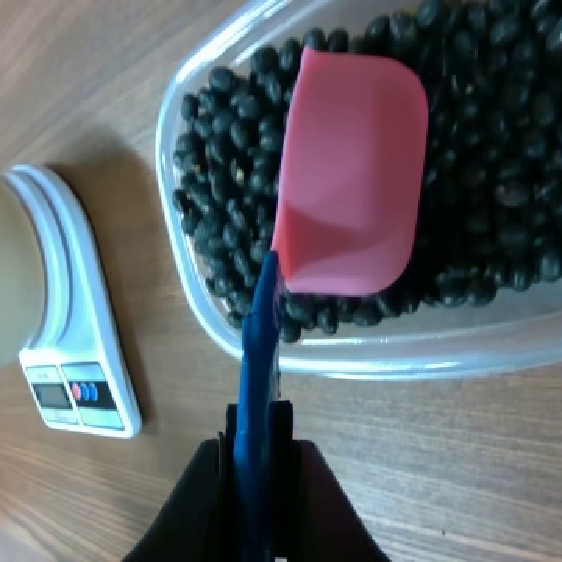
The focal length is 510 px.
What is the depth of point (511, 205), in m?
0.152
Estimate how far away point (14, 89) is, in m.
0.420
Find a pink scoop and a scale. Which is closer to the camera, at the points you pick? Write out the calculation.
Pink scoop: at (355, 135), depth ~ 13.4 cm
Scale: at (71, 358), depth ~ 39.1 cm
Depths: 13.4 < 39.1
Answer: pink scoop
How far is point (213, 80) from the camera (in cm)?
17.5
